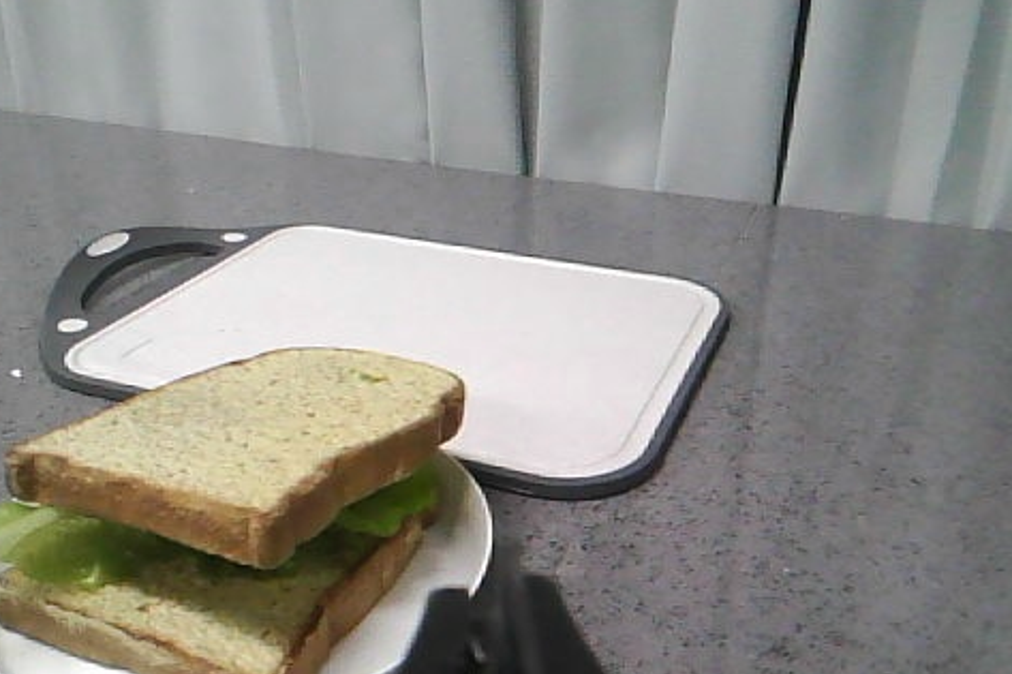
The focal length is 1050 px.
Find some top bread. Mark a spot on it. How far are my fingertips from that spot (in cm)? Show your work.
Where the fingertips would meet: at (502, 664), depth: about 11.7 cm
Top bread: at (234, 448), depth: about 34.2 cm
Ahead = object depth - fingertip depth = 34.2 - 11.7 = 22.5 cm
Right of the fingertips: about -8.1 cm
Down from the fingertips: about -0.8 cm
Total distance = sqrt(ahead^2 + right^2 + down^2) = sqrt(22.5^2 + (-8.1)^2 + (-0.8)^2) = 23.9 cm
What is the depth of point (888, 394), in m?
0.521
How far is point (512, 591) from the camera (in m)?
0.111
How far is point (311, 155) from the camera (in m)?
0.897
